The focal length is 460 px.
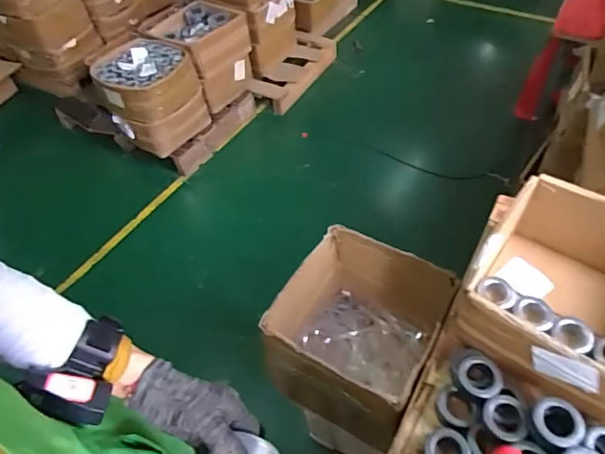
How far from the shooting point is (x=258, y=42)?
2253 mm

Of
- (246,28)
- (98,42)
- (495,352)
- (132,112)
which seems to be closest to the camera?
(495,352)

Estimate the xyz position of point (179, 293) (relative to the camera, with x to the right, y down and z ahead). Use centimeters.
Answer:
(-45.1, 24.4, 171.8)

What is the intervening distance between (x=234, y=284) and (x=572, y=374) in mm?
1245

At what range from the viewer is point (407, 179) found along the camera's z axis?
2039 mm

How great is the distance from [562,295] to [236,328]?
1.015 m

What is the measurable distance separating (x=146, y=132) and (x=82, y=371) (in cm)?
167.6

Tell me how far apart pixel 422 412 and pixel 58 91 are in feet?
8.020

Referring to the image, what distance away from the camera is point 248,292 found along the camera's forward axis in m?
1.670

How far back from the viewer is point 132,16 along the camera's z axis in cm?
248.9

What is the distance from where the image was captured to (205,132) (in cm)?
214.4

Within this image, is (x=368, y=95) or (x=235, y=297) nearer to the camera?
(x=235, y=297)

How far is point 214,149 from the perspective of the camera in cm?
217.1

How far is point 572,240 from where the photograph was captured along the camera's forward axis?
88.1 cm

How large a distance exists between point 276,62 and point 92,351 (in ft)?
7.120

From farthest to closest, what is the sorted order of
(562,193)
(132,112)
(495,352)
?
1. (132,112)
2. (562,193)
3. (495,352)

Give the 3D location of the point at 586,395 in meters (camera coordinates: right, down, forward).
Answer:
(0.431, 0.255, 0.672)

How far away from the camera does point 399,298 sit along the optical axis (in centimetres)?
107.4

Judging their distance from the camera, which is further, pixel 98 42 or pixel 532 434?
pixel 98 42

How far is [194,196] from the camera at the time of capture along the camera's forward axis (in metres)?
2.122

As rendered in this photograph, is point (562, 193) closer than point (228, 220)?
Yes

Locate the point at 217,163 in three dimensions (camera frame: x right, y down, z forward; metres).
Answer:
(-0.392, -0.298, 2.170)

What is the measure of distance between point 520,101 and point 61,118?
2.178 m
